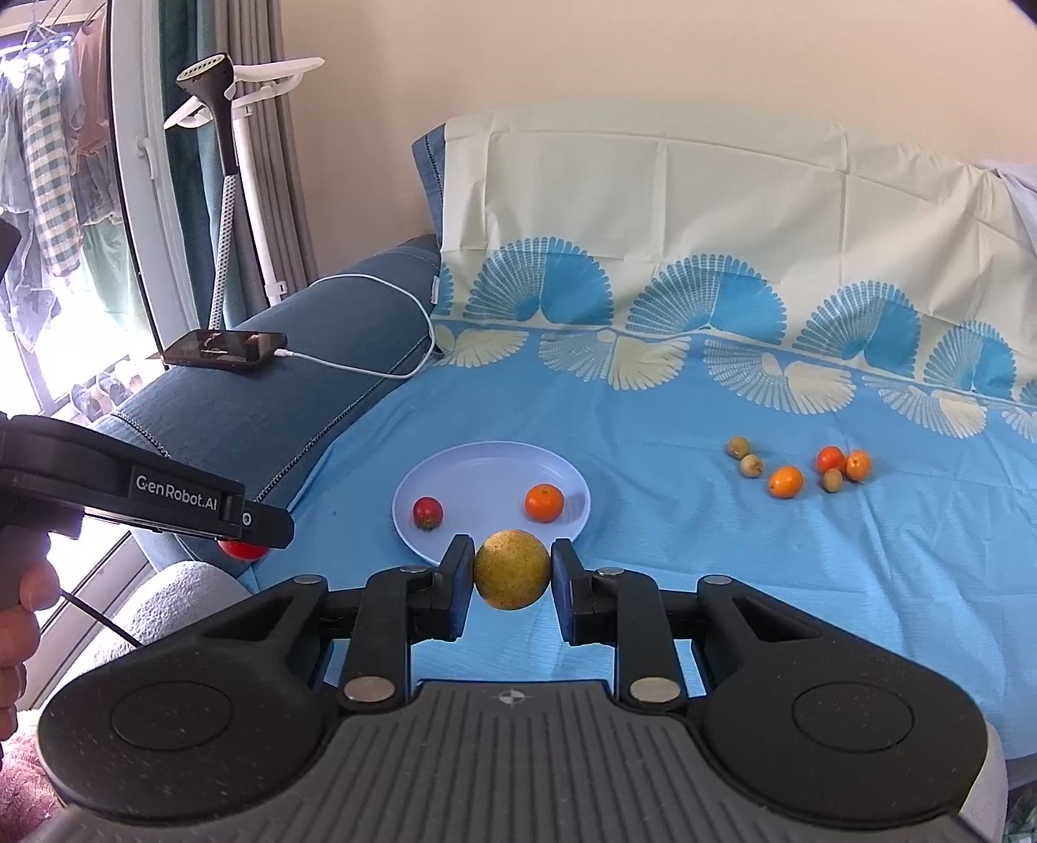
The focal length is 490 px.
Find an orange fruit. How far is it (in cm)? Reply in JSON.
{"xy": [545, 502], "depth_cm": 46.8}
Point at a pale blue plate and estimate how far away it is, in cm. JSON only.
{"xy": [480, 484], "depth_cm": 52.5}
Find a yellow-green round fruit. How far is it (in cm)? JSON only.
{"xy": [512, 563], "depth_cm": 11.8}
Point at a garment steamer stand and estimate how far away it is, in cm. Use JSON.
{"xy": [210, 80], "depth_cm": 56.2}
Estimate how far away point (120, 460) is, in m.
0.10
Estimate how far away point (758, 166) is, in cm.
62.9
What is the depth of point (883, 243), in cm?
59.0
